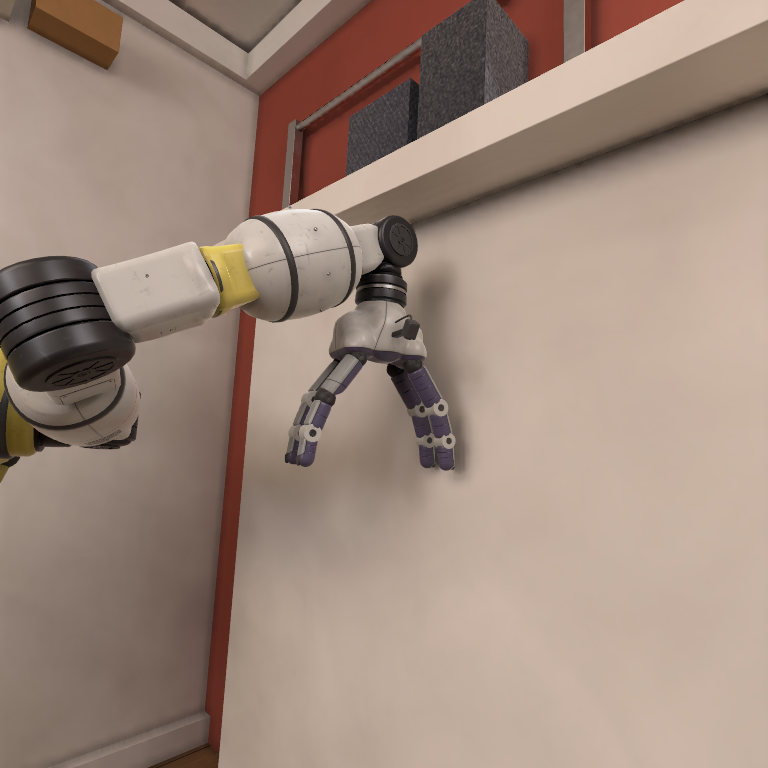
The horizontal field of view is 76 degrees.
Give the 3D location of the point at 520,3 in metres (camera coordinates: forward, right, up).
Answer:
(1.322, 0.367, 1.024)

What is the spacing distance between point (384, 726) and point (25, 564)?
1.385 metres

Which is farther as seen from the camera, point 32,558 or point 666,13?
point 32,558

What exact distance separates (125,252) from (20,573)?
3.823 ft

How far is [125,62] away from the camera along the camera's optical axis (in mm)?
1903

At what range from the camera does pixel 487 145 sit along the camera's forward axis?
711mm

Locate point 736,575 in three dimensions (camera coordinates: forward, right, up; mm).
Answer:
(545, 391, -212)

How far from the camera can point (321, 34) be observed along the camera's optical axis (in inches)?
77.07

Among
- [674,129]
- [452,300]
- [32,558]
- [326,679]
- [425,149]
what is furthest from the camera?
[32,558]

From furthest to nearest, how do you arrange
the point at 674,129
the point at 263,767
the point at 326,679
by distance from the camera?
the point at 263,767 → the point at 326,679 → the point at 674,129

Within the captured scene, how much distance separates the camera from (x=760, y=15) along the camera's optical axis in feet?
1.609

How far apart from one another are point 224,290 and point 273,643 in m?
0.881

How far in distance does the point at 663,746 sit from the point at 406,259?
0.716 m

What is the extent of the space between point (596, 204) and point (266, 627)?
1097 millimetres

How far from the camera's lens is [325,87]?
6.366 feet

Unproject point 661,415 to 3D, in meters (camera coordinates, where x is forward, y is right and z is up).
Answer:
(0.617, 0.349, -0.040)

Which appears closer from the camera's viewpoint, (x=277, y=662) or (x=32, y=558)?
(x=277, y=662)

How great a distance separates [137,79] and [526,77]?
1.548 metres

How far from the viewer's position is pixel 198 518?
202.2 cm

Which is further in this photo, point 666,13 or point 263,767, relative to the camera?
point 263,767

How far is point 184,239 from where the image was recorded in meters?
2.037

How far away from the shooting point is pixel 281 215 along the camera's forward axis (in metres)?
0.640

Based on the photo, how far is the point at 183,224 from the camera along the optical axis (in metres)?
2.037
